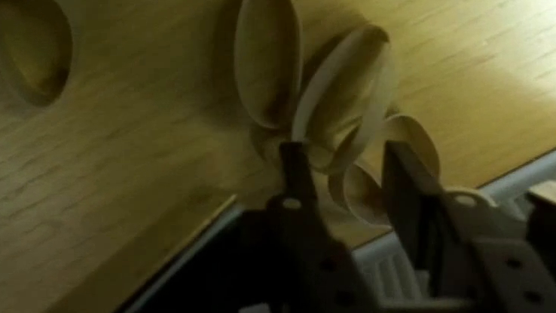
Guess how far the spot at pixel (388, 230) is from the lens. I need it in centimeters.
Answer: I'd say 23.5 centimeters.
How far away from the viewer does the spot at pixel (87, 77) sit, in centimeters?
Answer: Maybe 20.7 centimeters.
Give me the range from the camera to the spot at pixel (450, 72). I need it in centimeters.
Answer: I'd say 20.3 centimeters.
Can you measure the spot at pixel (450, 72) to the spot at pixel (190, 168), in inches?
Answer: Somewhere around 4.2 inches.
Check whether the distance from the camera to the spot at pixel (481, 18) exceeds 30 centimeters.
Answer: no
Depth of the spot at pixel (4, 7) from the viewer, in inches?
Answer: About 7.7 inches.
